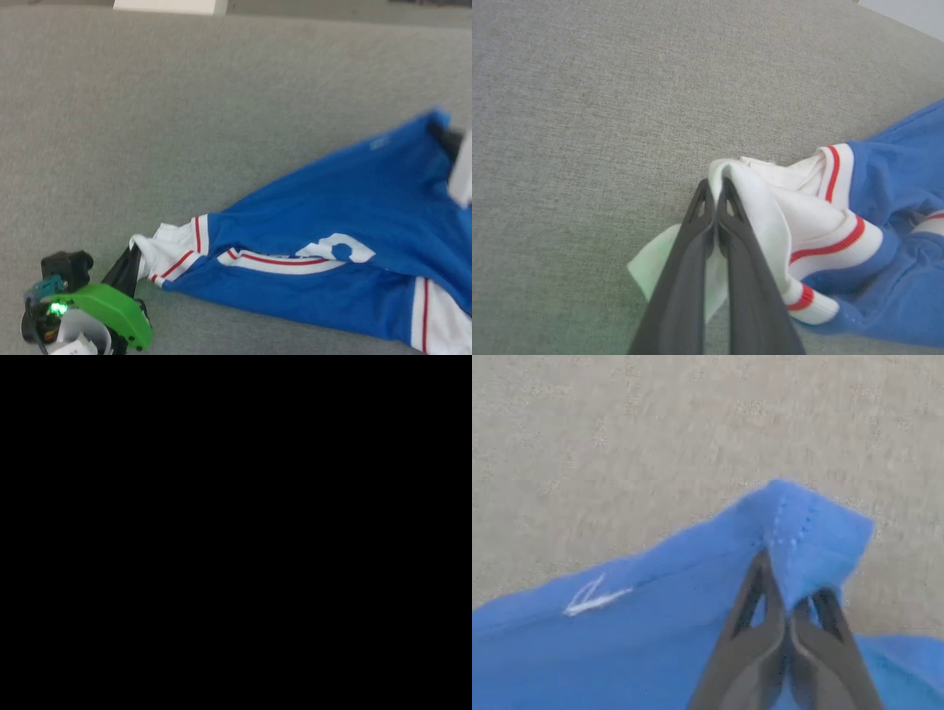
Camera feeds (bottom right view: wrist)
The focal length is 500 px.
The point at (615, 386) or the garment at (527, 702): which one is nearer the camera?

garment at (527, 702)

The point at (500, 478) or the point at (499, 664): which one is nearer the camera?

point at (499, 664)

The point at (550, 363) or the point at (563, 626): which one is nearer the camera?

point at (563, 626)

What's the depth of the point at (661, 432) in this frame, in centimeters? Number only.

25.0

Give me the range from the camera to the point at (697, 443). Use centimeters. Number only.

24.1

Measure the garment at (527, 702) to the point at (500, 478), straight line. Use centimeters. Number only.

12.0

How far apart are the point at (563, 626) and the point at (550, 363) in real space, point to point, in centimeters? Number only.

16.0

